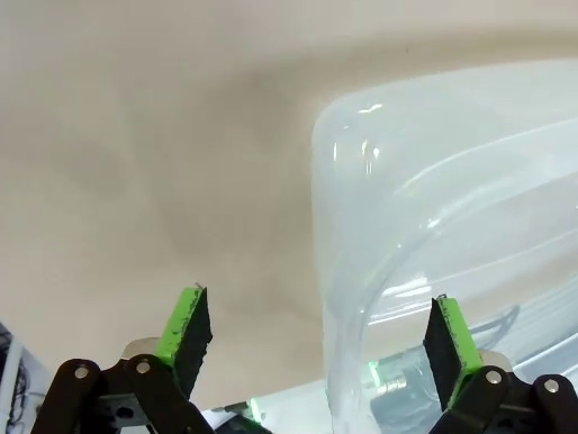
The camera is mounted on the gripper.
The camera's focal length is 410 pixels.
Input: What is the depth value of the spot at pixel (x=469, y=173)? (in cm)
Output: 20.3 cm.
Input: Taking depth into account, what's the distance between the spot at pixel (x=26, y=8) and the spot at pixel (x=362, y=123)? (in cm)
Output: 14.9 cm.
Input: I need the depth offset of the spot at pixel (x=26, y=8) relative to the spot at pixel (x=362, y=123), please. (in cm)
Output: -6.1 cm.
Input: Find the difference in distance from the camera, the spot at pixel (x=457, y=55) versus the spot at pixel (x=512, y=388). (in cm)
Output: 7.4 cm.
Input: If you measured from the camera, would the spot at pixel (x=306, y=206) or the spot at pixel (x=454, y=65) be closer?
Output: The spot at pixel (x=454, y=65).
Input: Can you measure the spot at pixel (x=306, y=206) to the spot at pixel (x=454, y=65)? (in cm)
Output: 9.8 cm.
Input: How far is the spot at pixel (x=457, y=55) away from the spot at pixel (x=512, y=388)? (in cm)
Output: 14.2 cm.
